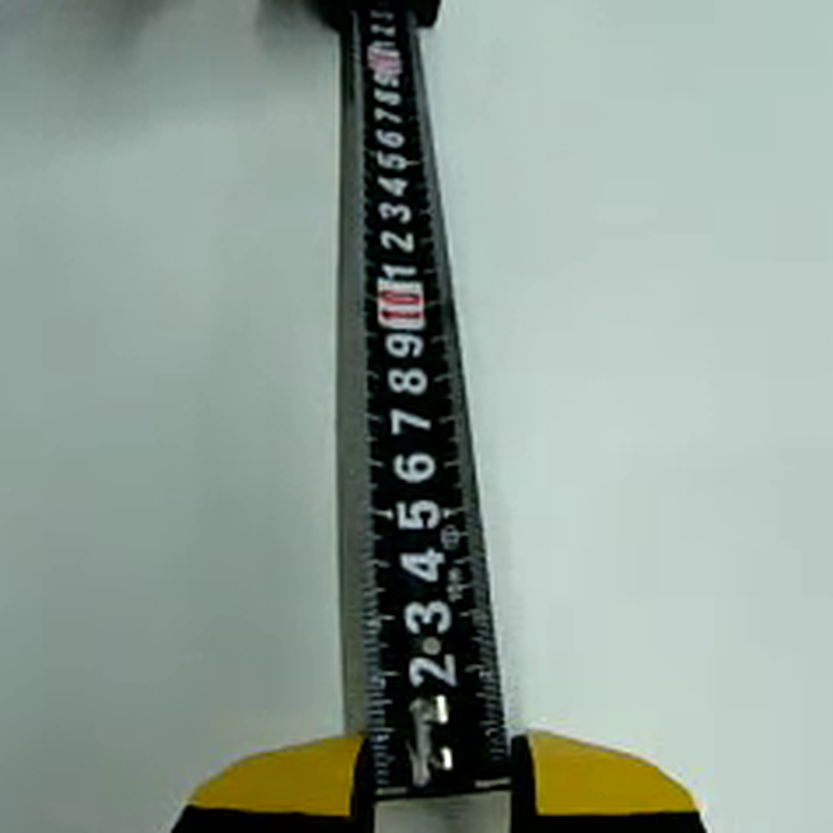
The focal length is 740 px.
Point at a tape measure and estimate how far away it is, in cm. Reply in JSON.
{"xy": [439, 736], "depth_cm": 11.1}
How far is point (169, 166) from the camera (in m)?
0.209
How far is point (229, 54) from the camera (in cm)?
23.9
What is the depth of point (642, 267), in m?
0.190
